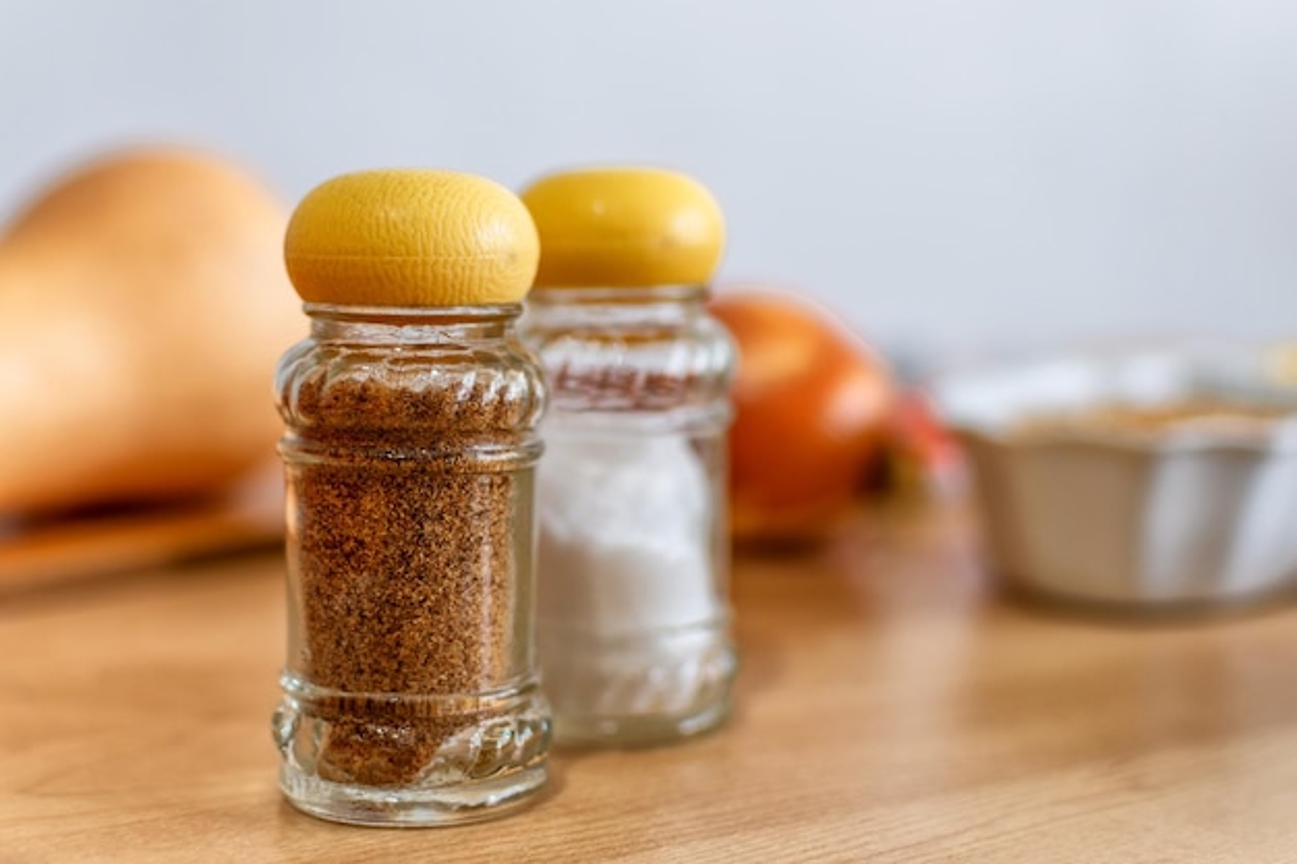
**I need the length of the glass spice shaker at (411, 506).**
4.0 in.

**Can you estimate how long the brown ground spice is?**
Somewhere around 2.5 in.

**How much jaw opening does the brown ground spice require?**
Just about 1.4 in.

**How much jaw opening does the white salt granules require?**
I'd estimate 1.2 in.

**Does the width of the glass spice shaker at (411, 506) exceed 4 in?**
No.

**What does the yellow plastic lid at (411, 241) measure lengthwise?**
Roughly 1.5 in at its longest.

